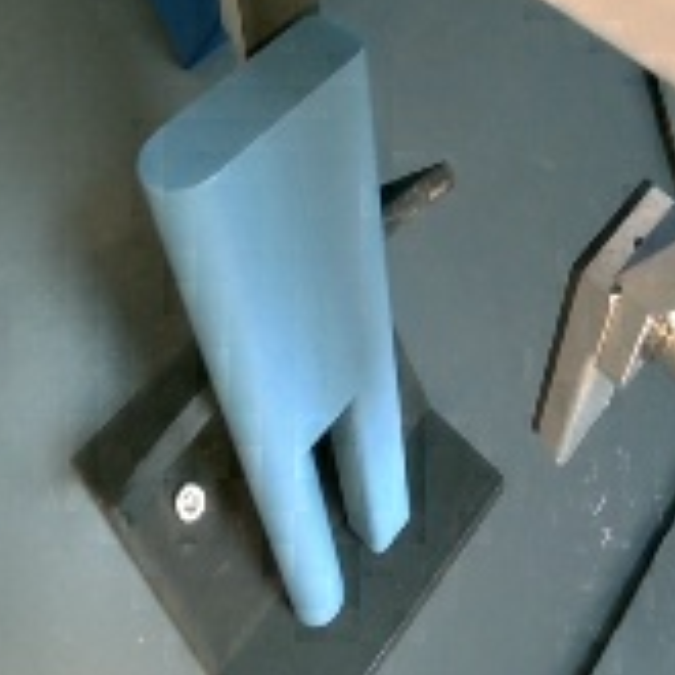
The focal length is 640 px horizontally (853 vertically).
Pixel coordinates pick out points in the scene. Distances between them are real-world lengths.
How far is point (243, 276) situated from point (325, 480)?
0.406ft

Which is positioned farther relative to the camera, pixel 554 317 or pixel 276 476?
pixel 554 317

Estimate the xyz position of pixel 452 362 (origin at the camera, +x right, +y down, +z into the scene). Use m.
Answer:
(0.053, 0.009, 0.289)

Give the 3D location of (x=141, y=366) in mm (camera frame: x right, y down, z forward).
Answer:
(-67, 8, 224)

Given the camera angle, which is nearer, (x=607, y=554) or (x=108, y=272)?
(x=108, y=272)

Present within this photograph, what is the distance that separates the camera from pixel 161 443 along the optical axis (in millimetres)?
164

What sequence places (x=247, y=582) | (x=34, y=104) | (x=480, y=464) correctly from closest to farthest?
(x=34, y=104) → (x=247, y=582) → (x=480, y=464)

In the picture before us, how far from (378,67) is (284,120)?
0.154 meters

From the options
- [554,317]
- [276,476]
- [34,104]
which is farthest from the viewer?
[554,317]

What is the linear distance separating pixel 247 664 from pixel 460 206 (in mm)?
173

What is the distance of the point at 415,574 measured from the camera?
0.239m

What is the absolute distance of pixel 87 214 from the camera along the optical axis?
0.712 ft

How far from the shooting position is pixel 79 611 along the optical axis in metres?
0.213

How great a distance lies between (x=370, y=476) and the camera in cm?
21.4

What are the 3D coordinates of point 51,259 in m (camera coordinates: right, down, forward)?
(-0.091, -0.018, 0.212)

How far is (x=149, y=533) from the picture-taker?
217 mm

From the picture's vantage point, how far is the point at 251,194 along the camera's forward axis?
131mm

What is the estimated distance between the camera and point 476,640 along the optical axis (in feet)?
0.967

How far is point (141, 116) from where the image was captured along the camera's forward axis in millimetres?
226

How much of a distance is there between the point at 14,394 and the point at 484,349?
0.638 feet

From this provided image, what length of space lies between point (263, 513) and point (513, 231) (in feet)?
0.580

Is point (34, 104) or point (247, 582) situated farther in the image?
point (247, 582)

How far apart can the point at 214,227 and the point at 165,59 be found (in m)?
0.122
